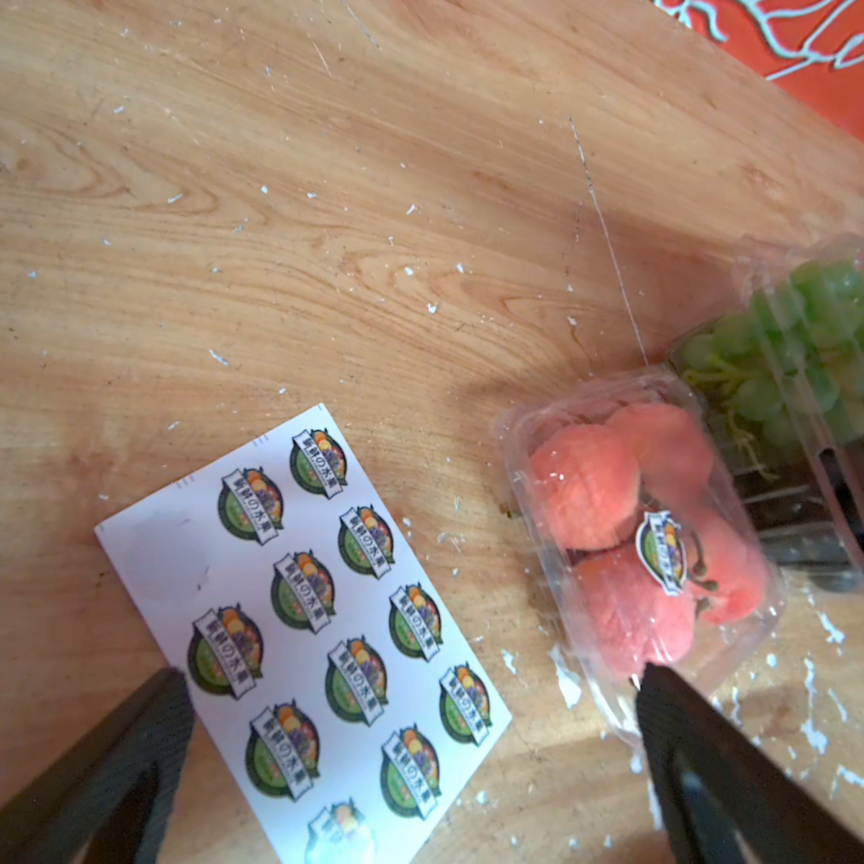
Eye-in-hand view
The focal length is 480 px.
> How far forward along the gripper's axis does the white sticker sheet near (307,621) sit relative to the gripper's fingertips in cm?
In the pointing direction, the distance still to close between the jaws and the white sticker sheet is 4.1cm.
> How far in front of the tool tip does the grape box near (816,366) sit along the tool axis, ignoring sideways offset in cm?
Along the tool axis, the grape box near (816,366) sits beyond the tool tip by 12.9cm.
> Can you confirm the jaws are lined up with the small peach box near (606,479) to within 3cm?
no
> can u tell if the white sticker sheet is left or right of gripper
From the hand's current position, the white sticker sheet is to the left.
